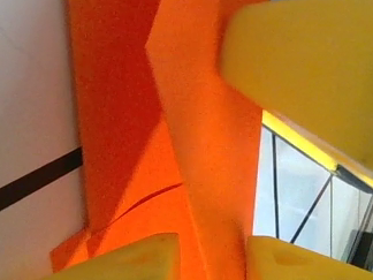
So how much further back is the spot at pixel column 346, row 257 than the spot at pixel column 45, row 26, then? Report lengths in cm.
by 28.7 cm
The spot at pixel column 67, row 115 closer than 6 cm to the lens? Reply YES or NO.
NO
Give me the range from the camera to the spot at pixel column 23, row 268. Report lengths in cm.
Roughly 8.7 cm.
